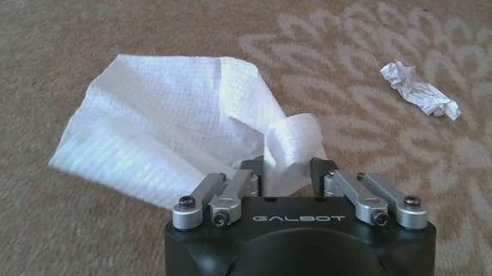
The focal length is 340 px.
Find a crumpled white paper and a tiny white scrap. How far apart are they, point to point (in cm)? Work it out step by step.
Crumpled white paper: at (185, 123), depth ≈ 23.4 cm
Tiny white scrap: at (419, 91), depth ≈ 30.1 cm
Difference across the image ≈ 19.5 cm
Depth difference = 30.1 - 23.4 = 6.7 cm
Total distance = √(difference across the image² + depth difference²) = √(19.5² + 6.7²) = 20.6 cm
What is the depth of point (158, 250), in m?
0.189
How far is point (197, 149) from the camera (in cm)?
22.1
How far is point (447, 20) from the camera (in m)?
0.411
